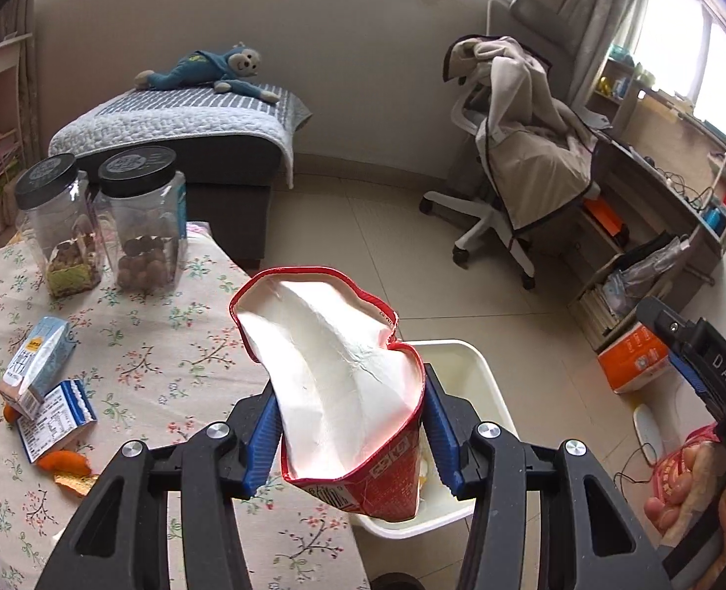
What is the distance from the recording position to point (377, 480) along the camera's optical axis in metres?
0.089

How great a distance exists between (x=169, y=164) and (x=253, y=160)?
0.957 ft

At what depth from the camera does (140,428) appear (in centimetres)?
21.0

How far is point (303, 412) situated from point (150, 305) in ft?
1.012

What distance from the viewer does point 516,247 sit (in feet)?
3.522

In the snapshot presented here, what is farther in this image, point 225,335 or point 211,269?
point 211,269

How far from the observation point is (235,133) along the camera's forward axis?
1.483 feet

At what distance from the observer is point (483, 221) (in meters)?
1.079

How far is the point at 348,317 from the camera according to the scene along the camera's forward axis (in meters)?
0.118

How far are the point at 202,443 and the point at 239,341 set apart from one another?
0.266 meters

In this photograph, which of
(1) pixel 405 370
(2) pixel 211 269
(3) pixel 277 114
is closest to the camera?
(1) pixel 405 370

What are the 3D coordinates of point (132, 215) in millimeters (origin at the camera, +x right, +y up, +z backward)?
(-232, 81, -235)

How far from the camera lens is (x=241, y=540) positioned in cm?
17.7

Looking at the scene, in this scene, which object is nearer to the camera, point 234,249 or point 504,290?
point 234,249

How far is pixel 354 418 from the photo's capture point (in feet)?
0.305

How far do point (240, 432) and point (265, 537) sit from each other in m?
0.204

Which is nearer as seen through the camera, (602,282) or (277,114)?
(277,114)

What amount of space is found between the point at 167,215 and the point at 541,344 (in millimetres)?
1046

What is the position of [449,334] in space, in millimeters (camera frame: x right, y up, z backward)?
(234, -105, -799)

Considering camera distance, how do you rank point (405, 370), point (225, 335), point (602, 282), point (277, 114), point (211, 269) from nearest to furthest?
point (405, 370) → point (225, 335) → point (211, 269) → point (277, 114) → point (602, 282)

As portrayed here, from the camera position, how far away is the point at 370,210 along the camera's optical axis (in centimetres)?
111.8

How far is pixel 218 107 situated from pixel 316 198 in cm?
61.3

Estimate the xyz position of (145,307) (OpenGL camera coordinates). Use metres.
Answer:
(-0.257, -0.015, -0.293)
